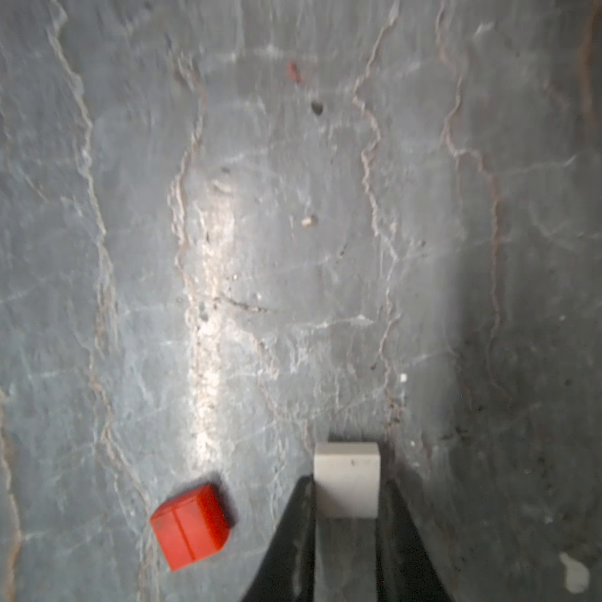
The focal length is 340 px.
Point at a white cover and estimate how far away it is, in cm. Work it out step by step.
Pixel: (346, 471)
Opposite edges: (313, 479), (381, 481)
Size in the image = sqrt((381 - 313)^2 + (481 - 479)^2) = 68 px
Real size ≈ 1.8 cm
Depth = focal length * real size / size in the image = 340 * 1.8 / 68 = 9.0 cm
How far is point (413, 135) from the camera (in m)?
0.099
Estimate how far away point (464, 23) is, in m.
0.097
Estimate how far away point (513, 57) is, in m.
0.098
